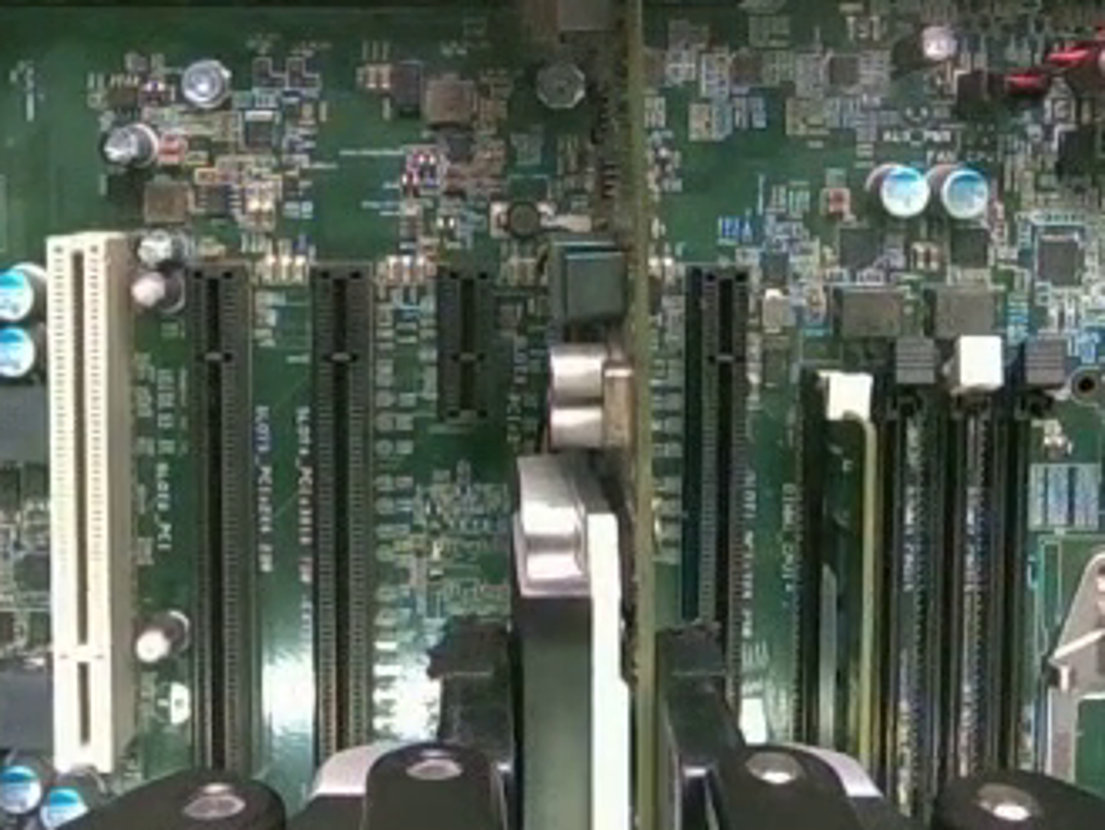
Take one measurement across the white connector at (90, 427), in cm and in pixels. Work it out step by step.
Real size ≈ 8.5 cm
Endpoints: (88, 233), (95, 767)
Size in the image = √((95 − 88)² + (767 − 233)²) = 534 px
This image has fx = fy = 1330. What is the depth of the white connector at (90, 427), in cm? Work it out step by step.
Distance from the camera = focal length × real size ÷ size in the image = 1330 × 8.5 ÷ 534 = 21.2 cm
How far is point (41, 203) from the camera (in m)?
0.22
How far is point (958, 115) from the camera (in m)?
0.22
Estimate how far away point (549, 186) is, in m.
0.22
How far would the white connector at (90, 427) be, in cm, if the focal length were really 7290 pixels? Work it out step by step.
Distance from the camera = focal length × real size ÷ size in the image = 7290 × 8.5 ÷ 534 = 116.0 cm
